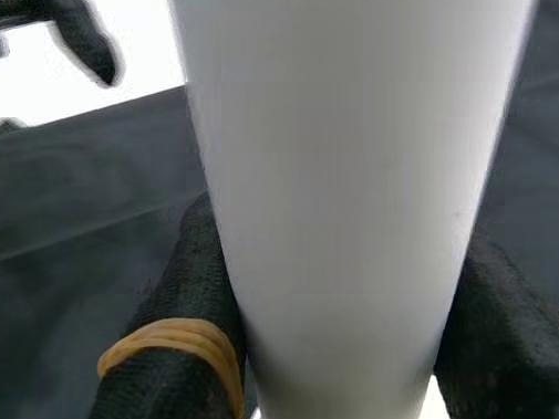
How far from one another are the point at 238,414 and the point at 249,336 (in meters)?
0.011

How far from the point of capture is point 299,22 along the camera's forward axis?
0.147 ft

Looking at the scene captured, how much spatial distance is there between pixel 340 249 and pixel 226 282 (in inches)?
0.83

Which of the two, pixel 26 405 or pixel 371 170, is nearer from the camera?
pixel 371 170

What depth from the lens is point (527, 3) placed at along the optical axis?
5.0 cm

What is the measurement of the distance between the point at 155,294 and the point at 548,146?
0.310 metres

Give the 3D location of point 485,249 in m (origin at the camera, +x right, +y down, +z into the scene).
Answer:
(0.033, 0.006, 0.070)

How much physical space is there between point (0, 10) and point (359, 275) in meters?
0.242

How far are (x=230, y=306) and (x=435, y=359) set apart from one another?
35mm

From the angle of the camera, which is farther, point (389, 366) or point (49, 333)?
point (49, 333)

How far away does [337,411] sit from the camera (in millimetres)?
70

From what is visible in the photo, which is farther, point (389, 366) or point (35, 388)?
point (35, 388)

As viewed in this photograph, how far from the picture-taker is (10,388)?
20.1 cm

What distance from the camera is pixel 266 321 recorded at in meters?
0.062

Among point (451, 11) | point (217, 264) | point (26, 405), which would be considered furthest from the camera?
point (26, 405)

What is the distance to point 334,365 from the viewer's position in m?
0.063

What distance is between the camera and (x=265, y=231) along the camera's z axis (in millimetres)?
54

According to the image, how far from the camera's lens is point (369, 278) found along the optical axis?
54 mm

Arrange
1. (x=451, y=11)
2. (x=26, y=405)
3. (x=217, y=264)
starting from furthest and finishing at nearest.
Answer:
1. (x=26, y=405)
2. (x=217, y=264)
3. (x=451, y=11)

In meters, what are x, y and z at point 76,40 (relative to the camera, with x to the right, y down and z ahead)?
(-0.093, -0.078, 0.208)

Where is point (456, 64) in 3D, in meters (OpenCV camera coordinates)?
(0.020, -0.016, 0.049)

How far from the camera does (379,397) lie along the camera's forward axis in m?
0.069
